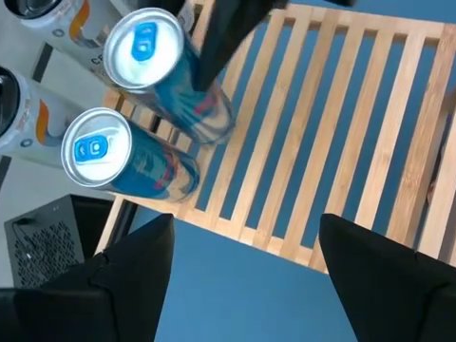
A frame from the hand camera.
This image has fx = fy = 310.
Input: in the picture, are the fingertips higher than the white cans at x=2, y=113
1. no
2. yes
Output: 1. no
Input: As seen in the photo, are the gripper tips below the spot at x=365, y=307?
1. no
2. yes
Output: 1. no
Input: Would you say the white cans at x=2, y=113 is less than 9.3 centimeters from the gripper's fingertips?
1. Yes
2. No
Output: 2. No
